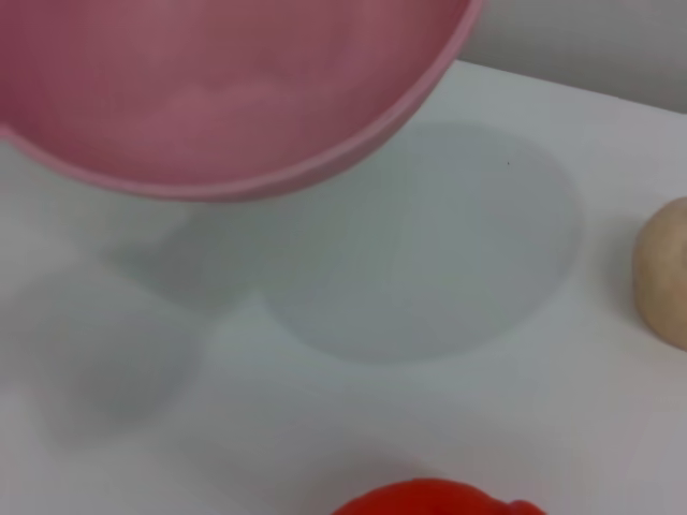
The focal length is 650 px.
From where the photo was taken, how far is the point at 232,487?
229 millimetres

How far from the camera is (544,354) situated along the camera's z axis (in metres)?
0.257

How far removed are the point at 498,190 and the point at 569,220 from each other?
1.45 inches

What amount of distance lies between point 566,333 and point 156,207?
20.4 cm

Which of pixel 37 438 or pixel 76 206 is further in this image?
pixel 76 206

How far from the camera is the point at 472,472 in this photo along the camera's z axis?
22.7 centimetres

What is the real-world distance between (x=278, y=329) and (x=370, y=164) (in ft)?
0.364

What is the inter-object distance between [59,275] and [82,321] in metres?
0.033

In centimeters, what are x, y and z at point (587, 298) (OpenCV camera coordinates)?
(9.9, 1.7, 27.3)

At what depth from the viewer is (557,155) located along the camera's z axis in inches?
13.10

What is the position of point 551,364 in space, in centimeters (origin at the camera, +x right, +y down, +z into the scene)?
(7.8, 4.1, 25.3)

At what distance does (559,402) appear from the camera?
24.2 cm

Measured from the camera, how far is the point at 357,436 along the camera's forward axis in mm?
239

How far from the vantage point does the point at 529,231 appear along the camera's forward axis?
300 mm

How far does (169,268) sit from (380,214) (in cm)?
10.3

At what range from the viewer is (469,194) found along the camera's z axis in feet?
1.048

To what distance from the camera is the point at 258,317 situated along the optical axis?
279 mm

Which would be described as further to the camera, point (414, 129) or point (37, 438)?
point (414, 129)

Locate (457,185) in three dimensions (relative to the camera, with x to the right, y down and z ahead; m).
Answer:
(0.053, -0.037, 0.324)

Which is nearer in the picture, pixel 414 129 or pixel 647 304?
pixel 647 304

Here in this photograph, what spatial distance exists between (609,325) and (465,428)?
75mm
